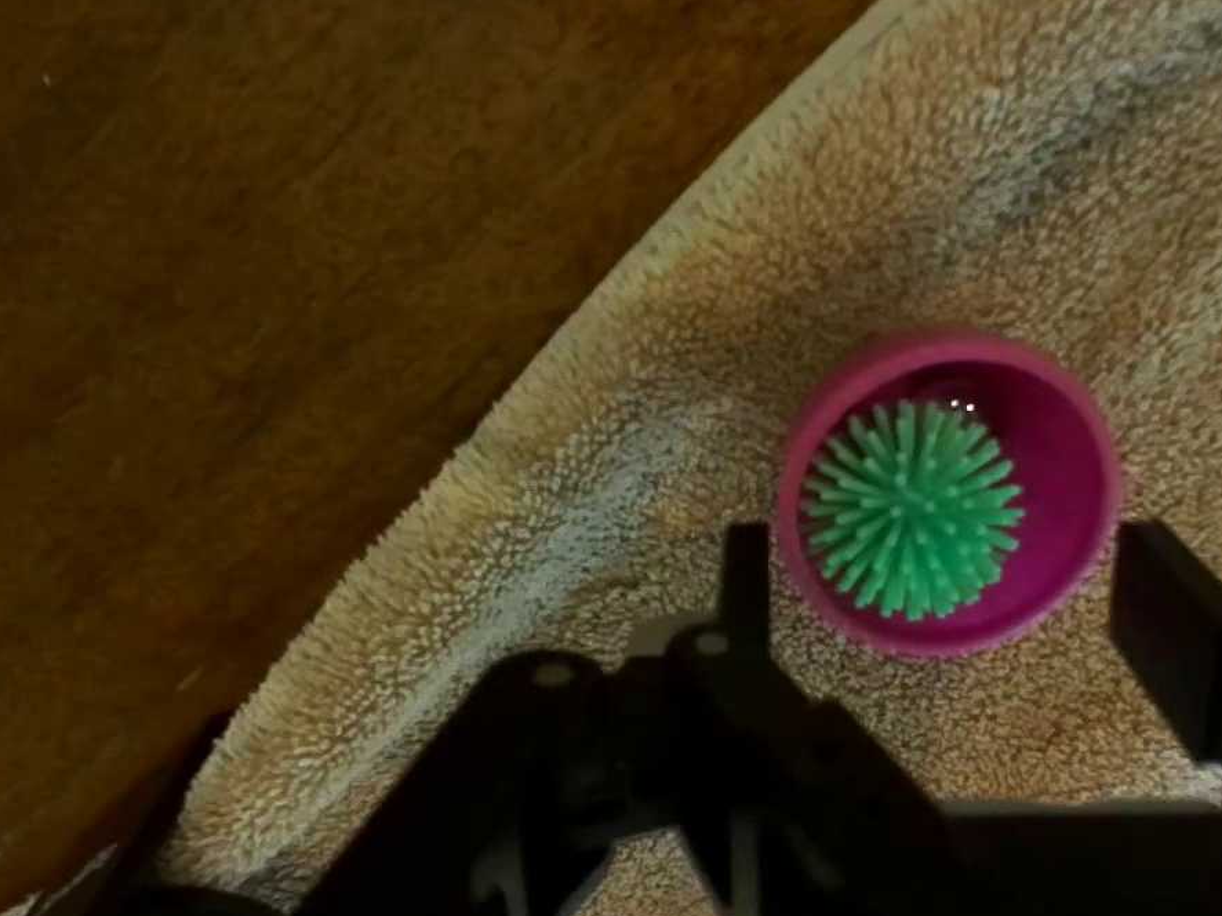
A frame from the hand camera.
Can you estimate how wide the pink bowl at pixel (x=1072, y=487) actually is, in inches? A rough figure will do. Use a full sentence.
The pink bowl at pixel (x=1072, y=487) has a width of 2 inches.

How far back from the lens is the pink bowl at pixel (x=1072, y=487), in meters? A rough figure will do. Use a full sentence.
From the lens, the pink bowl at pixel (x=1072, y=487) is about 0.18 meters away.

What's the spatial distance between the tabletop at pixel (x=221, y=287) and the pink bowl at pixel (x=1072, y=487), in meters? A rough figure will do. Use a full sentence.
The real-world distance between the tabletop at pixel (x=221, y=287) and the pink bowl at pixel (x=1072, y=487) is approximately 0.16 meters.

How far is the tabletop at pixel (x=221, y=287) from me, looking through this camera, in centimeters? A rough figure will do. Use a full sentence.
Seen from the camera, the tabletop at pixel (x=221, y=287) lies at a depth of 18 centimeters.

